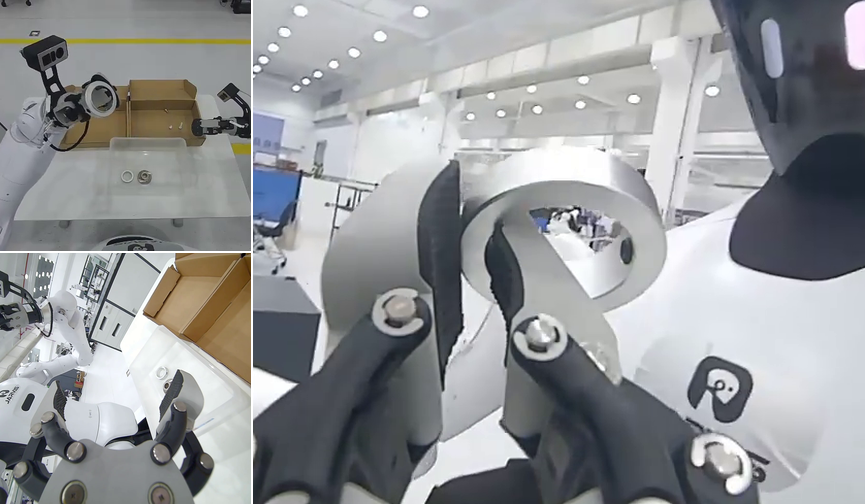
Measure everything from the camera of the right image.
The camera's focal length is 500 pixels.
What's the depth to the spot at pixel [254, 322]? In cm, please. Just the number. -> 101.0
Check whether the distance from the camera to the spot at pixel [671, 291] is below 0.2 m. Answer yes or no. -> No.
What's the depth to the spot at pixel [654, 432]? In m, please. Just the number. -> 0.080
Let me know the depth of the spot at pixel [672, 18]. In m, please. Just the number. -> 6.072
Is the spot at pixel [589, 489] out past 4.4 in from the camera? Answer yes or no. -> No.
